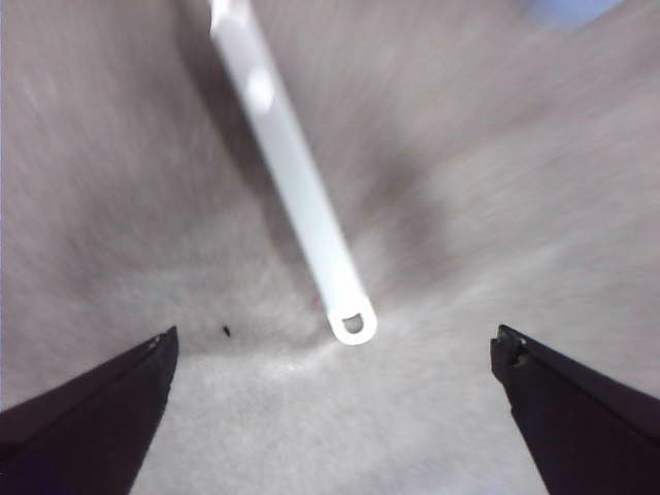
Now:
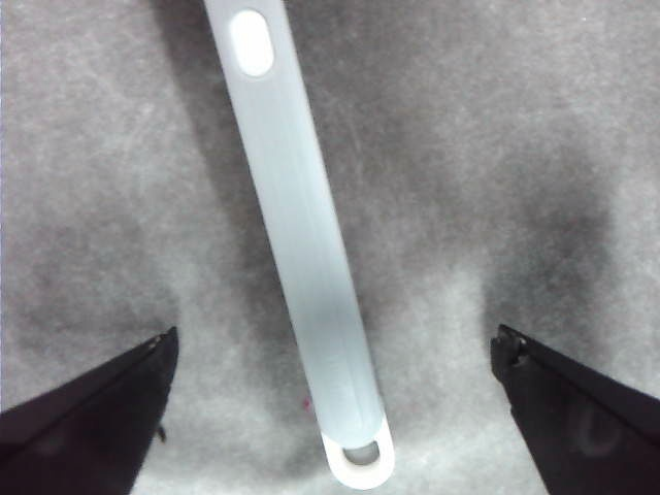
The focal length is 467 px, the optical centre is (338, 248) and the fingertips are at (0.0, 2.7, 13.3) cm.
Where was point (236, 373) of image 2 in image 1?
[270, 287]
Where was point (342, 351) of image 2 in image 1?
[335, 257]
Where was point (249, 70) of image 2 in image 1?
[260, 112]
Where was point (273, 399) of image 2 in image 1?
[295, 300]
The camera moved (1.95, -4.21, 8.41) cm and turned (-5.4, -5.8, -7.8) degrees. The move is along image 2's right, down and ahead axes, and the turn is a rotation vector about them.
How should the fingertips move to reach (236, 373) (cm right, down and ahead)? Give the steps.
Same point in image 1: (270, 287)
Lens distortion: small
With the camera's turn undone = (270, 287) rotated by (5.4, 5.8, 7.8) degrees = (316, 237)
Disparity in y = 237 − 373 = -136 px
Pixels from centre = 237 − 248 = -11 px
Depth = (focal length × move down − pixels from centre × move ahead) / disparity = (467 × (-4.21) − (-11) × 8.41) / (-136) = (-1966.07 − (-92.51)) / (-136) = -1873.56 / (-136) = 13.8 cm
Right of the camera = (x − centre x) × depth / focal length = (236 − 338) × 13.8 / 467 = -3.0 cm
Down from the camera = (y − centre y) × depth / focal length = (373 − 248) × 13.8 / 467 = 3.7 cm
Offset = (right, down, depth) − fingertips = (-3.0, 3.7, 13.8) − (0.0, 2.7, 13.3) = (-3.0, 1.0, 0.5) cm
Is that point where the fingertips would close? maybe
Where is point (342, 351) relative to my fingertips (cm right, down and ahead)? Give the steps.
Same point in image 1: (335, 257)
Lens distortion: small
With the camera's turn undone = (335, 257) rotated by (5.4, 5.8, 7.8) degrees = (384, 216)
Disparity in y = 216 − 351 = -135 px
Pixels from centre = 216 − 248 = -32 px
Depth = (focal length × move down − pixels from centre × move ahead) / disparity = (467 × (-4.21) − (-32) × 8.41) / (-135) = (-1966.07 − (-269.12)) / (-135) = -1696.95 / (-135) = 12.6 cm
Right of the camera = (x − centre x) × depth / focal length = (342 − 338) × 12.6 / 467 = 0.1 cm
Down from the camera = (y − centre y) × depth / focal length = (351 − 248) × 12.6 / 467 = 2.8 cm
Offset = (right, down, depth) − fingertips = (0.1, 2.8, 12.6) − (0.0, 2.7, 13.3) = (0.1, 0.1, -0.7) cm
Is that point where the fingertips would close? yes
